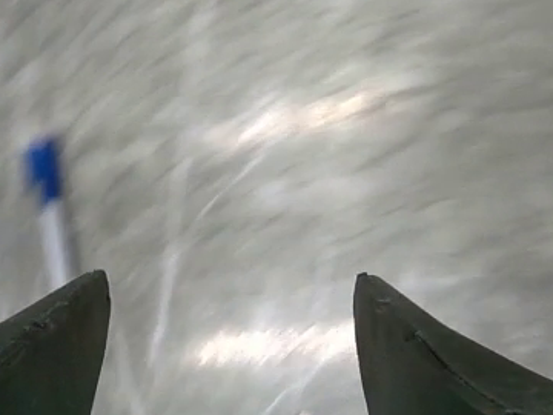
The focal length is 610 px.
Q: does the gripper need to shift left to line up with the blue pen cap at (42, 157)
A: yes
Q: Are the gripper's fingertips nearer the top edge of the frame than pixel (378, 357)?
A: yes
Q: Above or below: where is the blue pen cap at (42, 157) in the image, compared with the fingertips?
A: above
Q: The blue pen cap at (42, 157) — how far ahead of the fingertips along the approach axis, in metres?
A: 0.134
